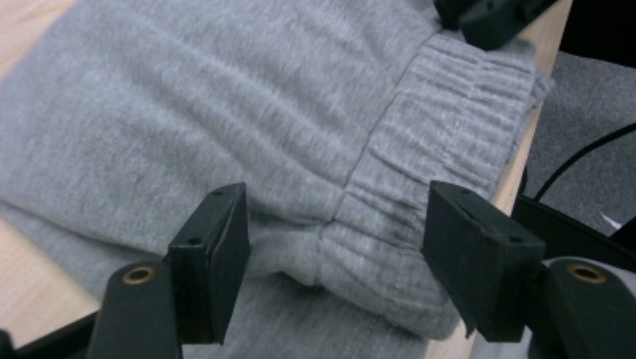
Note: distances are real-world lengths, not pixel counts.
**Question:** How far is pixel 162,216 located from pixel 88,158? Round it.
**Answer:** 5cm

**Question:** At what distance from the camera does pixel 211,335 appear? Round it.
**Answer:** 7cm

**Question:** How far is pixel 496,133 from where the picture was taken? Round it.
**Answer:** 11cm

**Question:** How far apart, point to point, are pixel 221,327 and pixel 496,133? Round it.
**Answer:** 10cm

